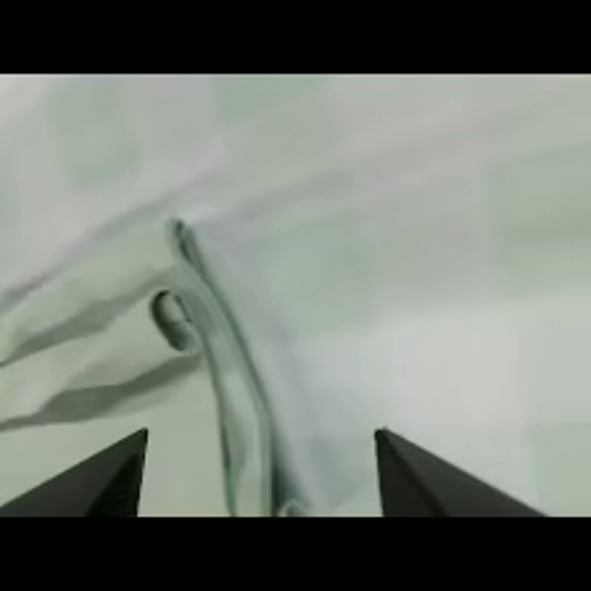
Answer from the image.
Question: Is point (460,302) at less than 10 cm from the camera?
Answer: no

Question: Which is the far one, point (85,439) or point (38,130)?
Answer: point (85,439)

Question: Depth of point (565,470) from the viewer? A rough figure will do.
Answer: approx. 19 cm

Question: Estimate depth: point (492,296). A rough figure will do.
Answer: approx. 19 cm

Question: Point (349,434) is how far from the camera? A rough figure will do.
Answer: approx. 23 cm

